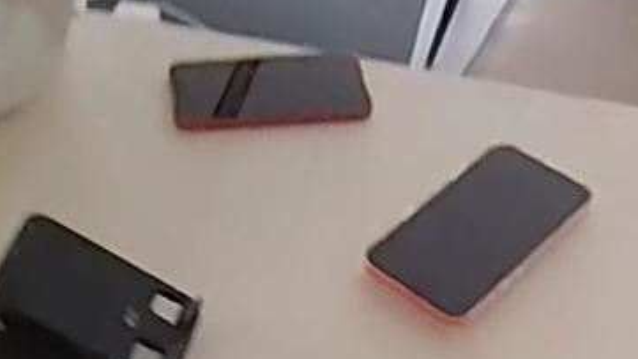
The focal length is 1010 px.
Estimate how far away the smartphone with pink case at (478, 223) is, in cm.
66.4
